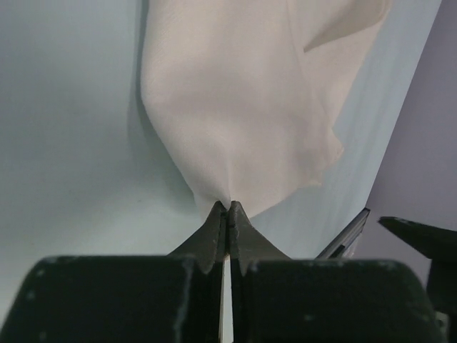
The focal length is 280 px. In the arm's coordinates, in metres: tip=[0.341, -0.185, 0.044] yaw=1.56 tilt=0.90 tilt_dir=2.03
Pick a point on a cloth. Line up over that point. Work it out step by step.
Cloth: pixel (246, 80)
Where the gripper would land: (195, 189)
Gap right in the picture: about 0.057 m
Gap up in the picture: about 0.052 m
Picture right, in the arm's axes = (cos(yaw), sin(yaw)) = (cos(1.56), sin(1.56)) = (0.011, 1.000)
Picture up, in the arm's axes = (-sin(yaw), cos(yaw)) = (-1.000, 0.011)
Move = gap right * picture right + gap up * picture up = 0.057 * (0.011, 1.000) + 0.052 * (-1.000, 0.011) = (-0.051, 0.058) m
Target = tip + move = (0.341, -0.185) + (-0.051, 0.058) = (0.290, -0.127) m
Length of the move = sqrt((-0.051)^2 + 0.058^2) = 0.077 m
Lined up already (within 0.02 m)? 0.077 >= 0.02, so no
